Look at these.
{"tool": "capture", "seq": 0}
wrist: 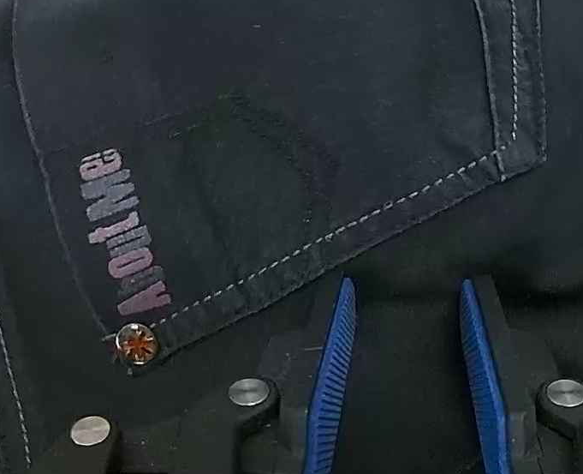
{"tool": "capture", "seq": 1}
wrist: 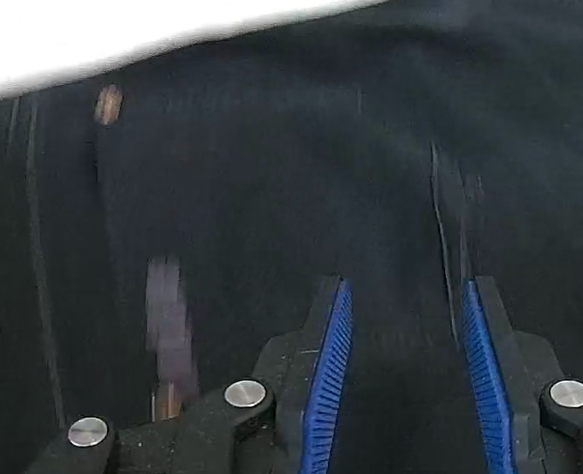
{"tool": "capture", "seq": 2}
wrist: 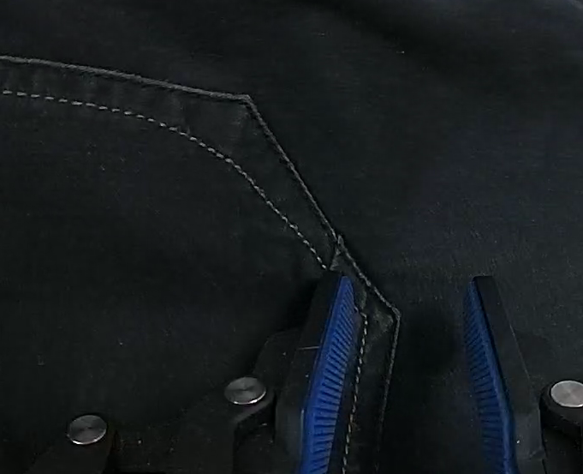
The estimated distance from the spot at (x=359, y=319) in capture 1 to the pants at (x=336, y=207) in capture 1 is 4.8 cm.
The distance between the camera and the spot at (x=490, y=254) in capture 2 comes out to 13.5 cm.
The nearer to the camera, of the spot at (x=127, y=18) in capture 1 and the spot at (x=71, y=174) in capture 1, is the spot at (x=71, y=174) in capture 1.
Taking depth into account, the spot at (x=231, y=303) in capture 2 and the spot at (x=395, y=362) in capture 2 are 4.1 cm apart.
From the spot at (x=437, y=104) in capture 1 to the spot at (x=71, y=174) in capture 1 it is 17.4 cm.
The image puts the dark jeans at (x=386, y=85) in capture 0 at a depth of 13.2 cm.
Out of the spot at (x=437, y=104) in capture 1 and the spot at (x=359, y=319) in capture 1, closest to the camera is the spot at (x=359, y=319) in capture 1.
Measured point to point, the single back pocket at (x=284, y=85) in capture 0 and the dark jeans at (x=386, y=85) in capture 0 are 2.7 cm apart.
